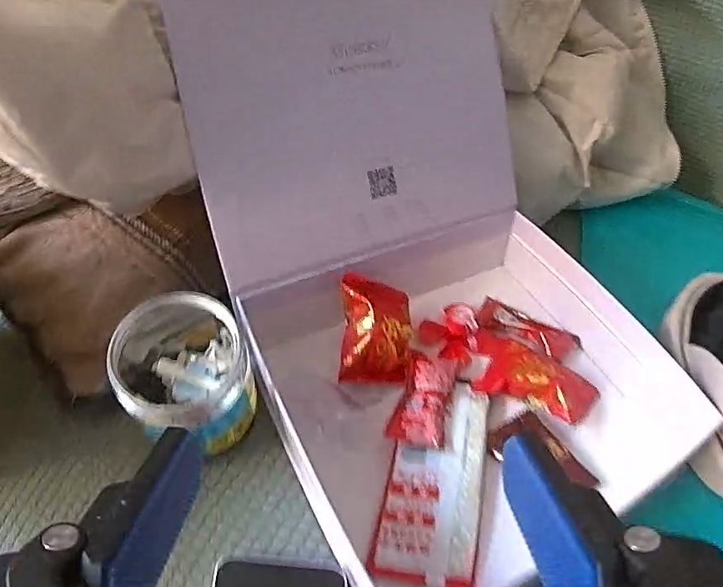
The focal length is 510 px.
In the actual world, the point at (462, 72) is how far from the spot at (425, 509)?
Answer:
28.0 cm
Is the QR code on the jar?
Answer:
No, it's inside the box lid.
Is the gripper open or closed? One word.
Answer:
Open
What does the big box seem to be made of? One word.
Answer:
Cardboard
